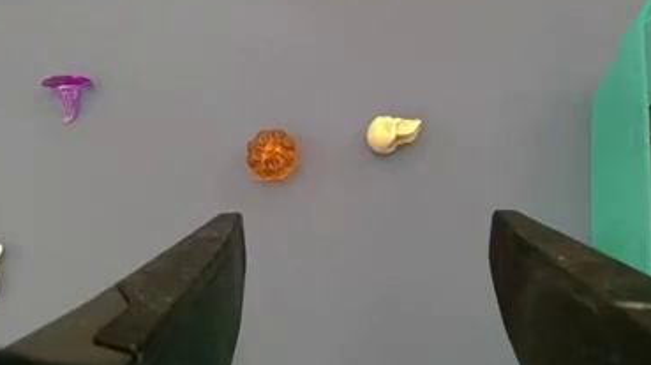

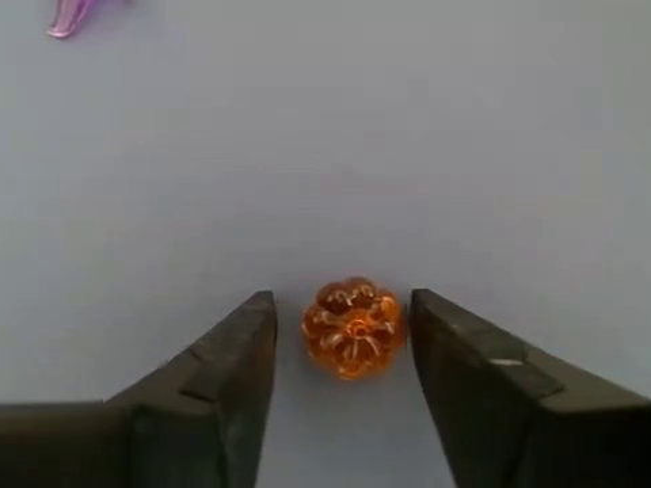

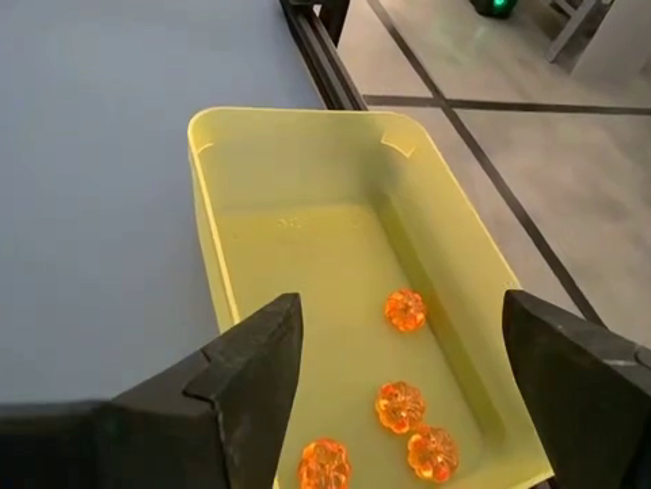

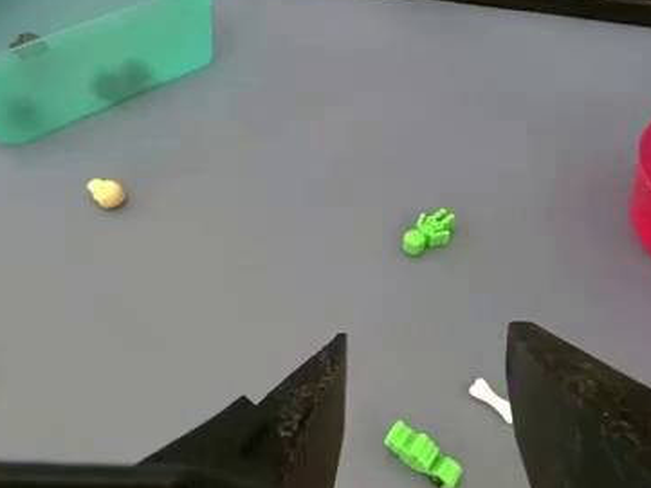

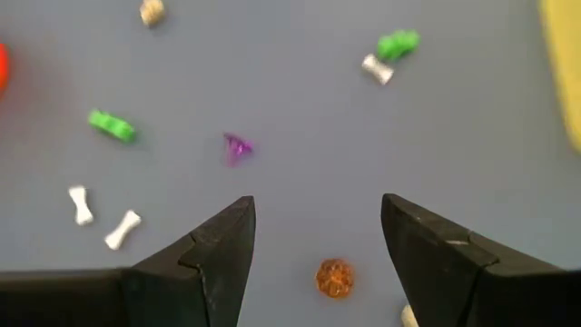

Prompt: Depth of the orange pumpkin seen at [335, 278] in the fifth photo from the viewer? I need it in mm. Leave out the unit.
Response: 178

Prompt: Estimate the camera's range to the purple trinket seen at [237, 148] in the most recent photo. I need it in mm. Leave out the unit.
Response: 212

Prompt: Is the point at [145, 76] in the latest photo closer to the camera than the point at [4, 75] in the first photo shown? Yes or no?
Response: Yes

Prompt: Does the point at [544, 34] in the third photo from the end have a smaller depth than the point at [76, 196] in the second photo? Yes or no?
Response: No

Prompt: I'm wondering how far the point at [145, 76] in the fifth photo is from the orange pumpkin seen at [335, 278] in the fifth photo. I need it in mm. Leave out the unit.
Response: 206

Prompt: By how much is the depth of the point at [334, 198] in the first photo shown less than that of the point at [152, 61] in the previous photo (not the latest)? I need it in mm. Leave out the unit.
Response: 169

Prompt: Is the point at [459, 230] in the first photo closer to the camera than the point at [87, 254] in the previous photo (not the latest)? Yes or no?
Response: Yes

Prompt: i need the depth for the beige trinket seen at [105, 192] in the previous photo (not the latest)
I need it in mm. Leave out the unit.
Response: 357

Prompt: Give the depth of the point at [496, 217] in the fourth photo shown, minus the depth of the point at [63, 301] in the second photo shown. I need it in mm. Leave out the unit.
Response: 237

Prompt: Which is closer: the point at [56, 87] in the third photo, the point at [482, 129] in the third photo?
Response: point at [56, 87] in the third photo

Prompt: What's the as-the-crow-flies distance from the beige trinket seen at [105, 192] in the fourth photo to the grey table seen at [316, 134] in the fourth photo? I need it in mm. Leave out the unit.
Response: 139

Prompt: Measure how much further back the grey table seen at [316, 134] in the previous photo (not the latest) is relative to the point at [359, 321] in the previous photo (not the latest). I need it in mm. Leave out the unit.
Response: 96

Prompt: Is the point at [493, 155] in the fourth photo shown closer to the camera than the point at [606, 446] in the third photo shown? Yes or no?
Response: No

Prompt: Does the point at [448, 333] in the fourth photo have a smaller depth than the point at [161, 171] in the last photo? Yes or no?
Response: No

